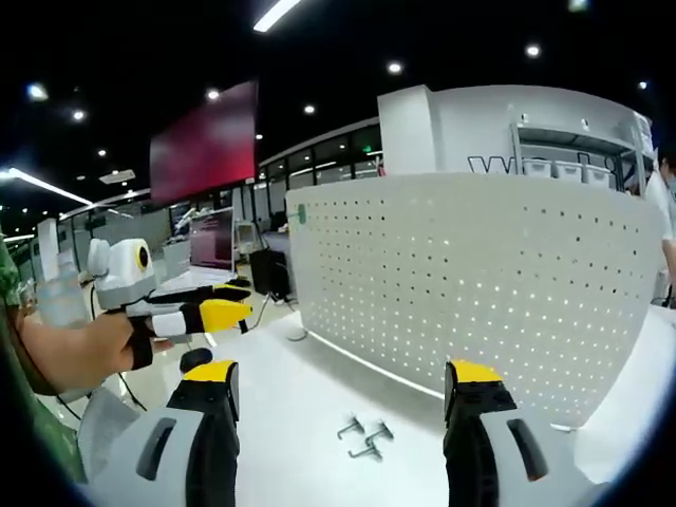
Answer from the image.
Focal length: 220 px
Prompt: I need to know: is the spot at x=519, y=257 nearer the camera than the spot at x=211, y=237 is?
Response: yes

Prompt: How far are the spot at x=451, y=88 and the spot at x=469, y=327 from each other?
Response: approximately 3.06 m

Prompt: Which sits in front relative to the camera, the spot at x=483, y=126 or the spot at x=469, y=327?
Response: the spot at x=469, y=327

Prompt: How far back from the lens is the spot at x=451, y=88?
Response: approximately 1.92 m

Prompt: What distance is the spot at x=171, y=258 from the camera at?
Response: approximately 3.13 m

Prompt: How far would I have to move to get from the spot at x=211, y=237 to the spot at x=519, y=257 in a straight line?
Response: approximately 0.90 m

